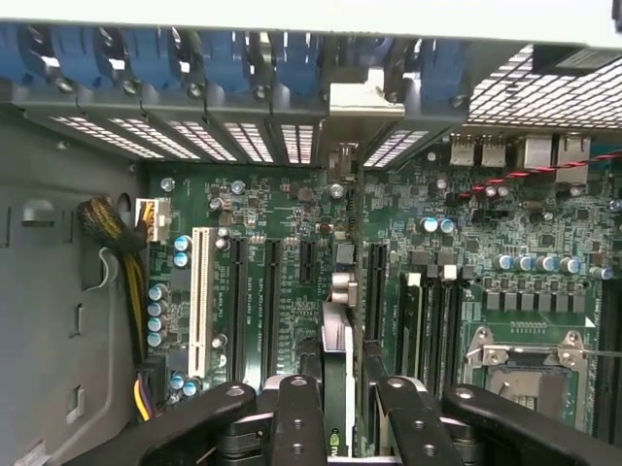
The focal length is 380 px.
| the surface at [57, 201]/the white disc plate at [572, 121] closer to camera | Not found. |
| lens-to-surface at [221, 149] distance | 18 cm. |
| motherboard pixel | [281, 193] |
